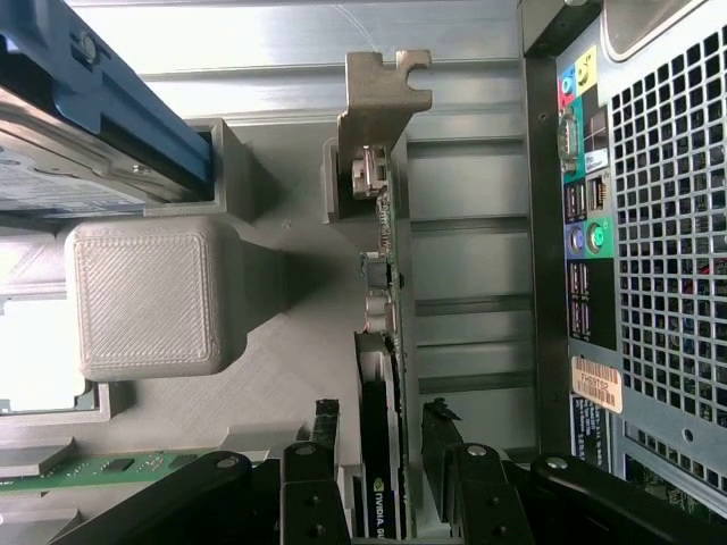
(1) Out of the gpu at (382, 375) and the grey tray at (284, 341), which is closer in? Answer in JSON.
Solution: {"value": "gpu"}
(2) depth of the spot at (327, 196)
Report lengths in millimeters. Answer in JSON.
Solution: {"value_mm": 181}
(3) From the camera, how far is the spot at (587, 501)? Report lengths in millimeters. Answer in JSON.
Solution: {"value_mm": 85}
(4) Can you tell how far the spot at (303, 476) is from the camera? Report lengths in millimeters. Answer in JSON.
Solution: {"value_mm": 91}
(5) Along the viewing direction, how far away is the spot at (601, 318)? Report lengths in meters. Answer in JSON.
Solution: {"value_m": 0.184}
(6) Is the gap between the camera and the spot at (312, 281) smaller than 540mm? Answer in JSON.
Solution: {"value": true}
